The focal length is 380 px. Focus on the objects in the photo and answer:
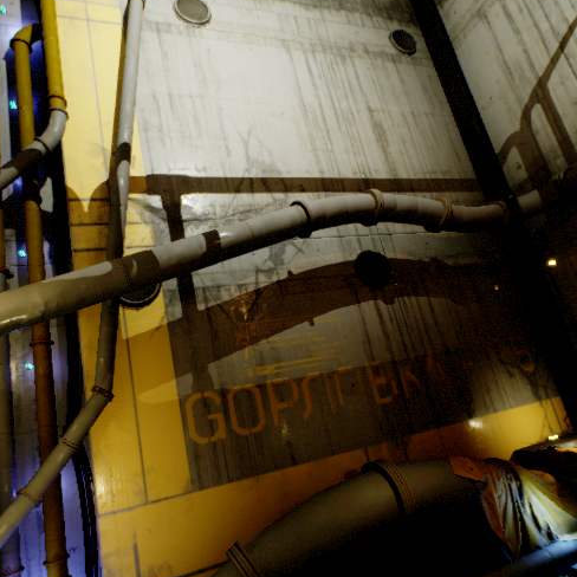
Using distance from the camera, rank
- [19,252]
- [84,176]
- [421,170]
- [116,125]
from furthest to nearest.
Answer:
1. [421,170]
2. [116,125]
3. [84,176]
4. [19,252]

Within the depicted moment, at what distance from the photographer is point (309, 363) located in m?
6.74

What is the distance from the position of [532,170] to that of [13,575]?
39.2 feet

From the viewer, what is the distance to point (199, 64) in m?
8.34

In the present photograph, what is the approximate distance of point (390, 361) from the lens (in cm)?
738

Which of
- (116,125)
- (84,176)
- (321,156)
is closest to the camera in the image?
(84,176)

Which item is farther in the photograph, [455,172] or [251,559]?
[455,172]

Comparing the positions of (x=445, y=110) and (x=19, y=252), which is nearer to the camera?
(x=19, y=252)

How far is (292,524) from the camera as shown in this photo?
15.1ft

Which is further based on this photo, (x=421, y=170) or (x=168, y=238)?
(x=421, y=170)

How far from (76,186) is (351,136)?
6031 millimetres

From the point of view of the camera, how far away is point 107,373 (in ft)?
16.7

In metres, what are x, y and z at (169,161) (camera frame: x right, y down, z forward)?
(-2.27, -2.36, 7.21)

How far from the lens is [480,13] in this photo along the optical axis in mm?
10254

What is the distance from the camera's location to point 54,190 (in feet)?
21.5

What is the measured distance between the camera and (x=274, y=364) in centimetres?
649

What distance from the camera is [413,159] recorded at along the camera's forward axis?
31.7 feet

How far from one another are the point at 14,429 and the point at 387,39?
12355 mm

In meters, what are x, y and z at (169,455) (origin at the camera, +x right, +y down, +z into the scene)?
(-1.80, 2.53, 5.35)

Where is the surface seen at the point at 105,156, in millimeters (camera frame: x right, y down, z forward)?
(-3302, -2336, 6769)

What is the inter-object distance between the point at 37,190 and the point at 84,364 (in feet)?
10.2

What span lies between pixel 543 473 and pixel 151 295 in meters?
7.27

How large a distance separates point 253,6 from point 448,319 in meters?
8.55
